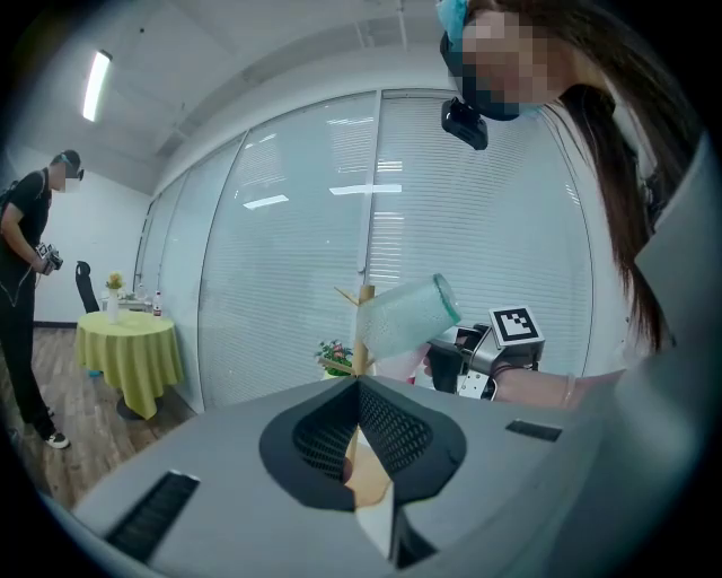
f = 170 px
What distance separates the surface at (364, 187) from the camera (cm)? 67.2
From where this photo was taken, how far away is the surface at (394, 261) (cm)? 63.9
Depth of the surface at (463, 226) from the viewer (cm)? 58.5
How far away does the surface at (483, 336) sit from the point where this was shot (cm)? 18.5
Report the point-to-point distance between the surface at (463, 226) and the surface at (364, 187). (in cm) 43.5
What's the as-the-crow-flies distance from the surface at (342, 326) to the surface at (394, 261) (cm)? 32.4
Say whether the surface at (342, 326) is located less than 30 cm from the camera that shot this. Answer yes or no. No.
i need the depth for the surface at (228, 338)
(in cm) 80.1
